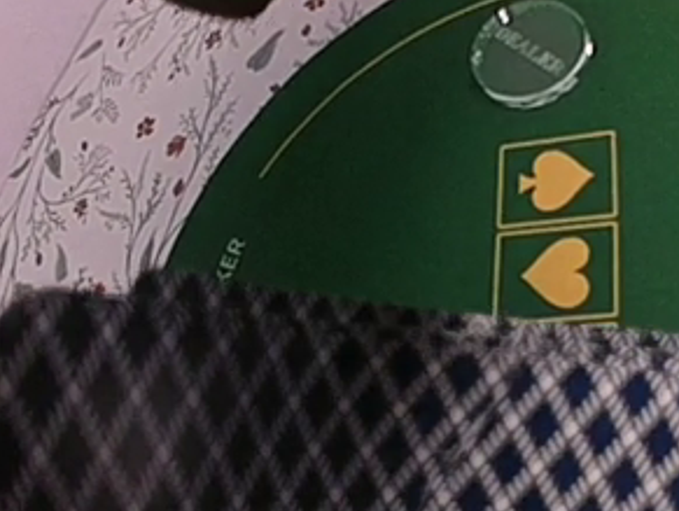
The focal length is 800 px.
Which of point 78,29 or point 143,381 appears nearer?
point 143,381

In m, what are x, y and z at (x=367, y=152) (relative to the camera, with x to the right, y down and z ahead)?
(0.014, -0.053, 0.411)

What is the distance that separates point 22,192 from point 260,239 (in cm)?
25.2

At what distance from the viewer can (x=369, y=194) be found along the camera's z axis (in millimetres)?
401

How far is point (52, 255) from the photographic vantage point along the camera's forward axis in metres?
0.53

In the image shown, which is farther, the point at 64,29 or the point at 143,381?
the point at 64,29

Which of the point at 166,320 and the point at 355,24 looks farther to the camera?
the point at 355,24

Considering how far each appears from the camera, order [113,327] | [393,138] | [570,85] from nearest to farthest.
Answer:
[113,327]
[570,85]
[393,138]

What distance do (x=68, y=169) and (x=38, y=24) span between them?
0.425 ft

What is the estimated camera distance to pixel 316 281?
1.310ft

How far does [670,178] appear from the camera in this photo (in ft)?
1.05

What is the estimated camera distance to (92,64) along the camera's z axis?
0.59m

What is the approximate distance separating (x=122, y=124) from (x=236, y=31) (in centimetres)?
10.4

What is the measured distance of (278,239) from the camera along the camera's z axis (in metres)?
0.42

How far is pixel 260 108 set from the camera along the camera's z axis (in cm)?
46.9

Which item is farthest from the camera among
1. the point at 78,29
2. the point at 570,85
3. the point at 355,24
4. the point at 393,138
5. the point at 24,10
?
the point at 78,29

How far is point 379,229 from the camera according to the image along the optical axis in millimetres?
389

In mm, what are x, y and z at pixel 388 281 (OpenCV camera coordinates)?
(23, 12, 376)

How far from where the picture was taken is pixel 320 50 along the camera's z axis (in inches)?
18.00

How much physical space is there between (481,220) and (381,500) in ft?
1.05

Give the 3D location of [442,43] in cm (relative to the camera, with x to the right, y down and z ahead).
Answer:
(5.3, -11.3, 41.2)

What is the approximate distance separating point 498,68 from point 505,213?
0.252 ft
